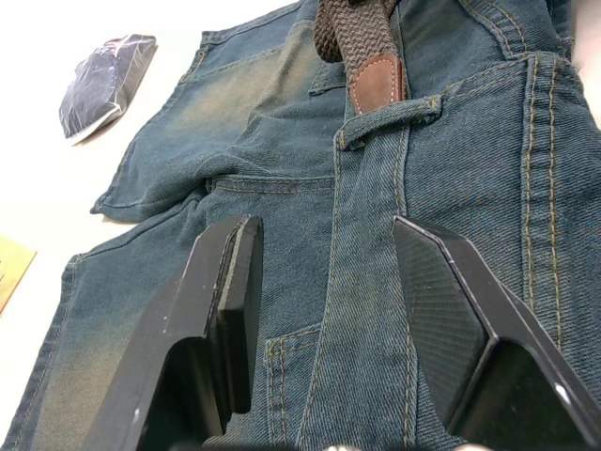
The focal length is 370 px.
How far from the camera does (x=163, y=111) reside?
1.377 ft

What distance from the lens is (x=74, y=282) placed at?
0.318 m

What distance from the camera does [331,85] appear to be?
0.874 ft

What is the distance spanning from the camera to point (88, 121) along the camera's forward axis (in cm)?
50.2

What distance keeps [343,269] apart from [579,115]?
113 mm

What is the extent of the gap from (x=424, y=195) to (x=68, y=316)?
0.947 feet

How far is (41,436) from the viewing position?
24.0 centimetres

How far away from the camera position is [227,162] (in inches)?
9.88

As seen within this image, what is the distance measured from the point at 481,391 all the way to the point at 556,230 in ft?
0.301

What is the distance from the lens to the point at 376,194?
0.176 m

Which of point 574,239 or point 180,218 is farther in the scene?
point 180,218

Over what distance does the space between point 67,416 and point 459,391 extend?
10.40 inches

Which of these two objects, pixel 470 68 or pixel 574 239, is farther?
pixel 470 68

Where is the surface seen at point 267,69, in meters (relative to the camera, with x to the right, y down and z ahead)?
(-0.028, -0.144, 0.342)

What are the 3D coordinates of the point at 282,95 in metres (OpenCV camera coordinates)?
(-0.012, -0.103, 0.296)

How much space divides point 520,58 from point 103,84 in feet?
1.668

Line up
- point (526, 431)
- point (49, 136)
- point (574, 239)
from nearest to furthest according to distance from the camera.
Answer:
point (526, 431), point (574, 239), point (49, 136)

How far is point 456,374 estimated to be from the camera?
0.066m

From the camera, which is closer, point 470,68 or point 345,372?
point 345,372

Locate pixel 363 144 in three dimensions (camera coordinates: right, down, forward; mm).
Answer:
(35, -43, 196)

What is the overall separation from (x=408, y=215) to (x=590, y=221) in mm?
63

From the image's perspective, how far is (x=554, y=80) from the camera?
144 mm

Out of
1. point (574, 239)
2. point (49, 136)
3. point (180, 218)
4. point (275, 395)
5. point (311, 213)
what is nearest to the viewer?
point (574, 239)
